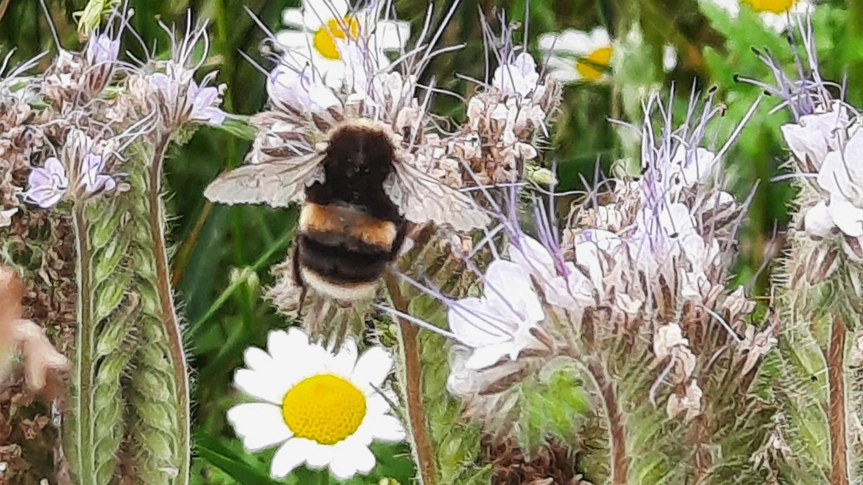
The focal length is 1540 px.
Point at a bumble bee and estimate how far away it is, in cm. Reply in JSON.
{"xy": [350, 206], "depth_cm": 15.0}
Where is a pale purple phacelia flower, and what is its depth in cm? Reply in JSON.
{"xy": [498, 316], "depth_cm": 13.5}
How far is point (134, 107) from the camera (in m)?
0.152
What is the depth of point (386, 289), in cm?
14.7
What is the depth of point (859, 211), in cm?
12.6
